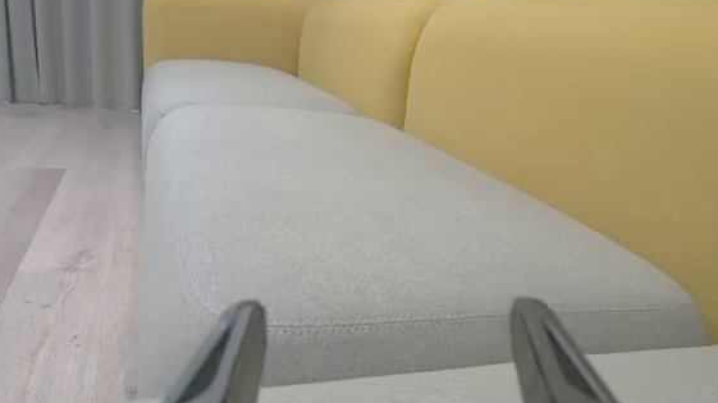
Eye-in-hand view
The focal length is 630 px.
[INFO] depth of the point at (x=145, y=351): 58 centimeters
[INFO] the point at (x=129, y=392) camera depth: 93 centimeters
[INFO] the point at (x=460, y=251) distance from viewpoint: 62 centimeters
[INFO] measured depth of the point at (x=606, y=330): 58 centimeters
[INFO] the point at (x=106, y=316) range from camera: 116 centimeters
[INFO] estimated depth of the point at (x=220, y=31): 263 centimeters
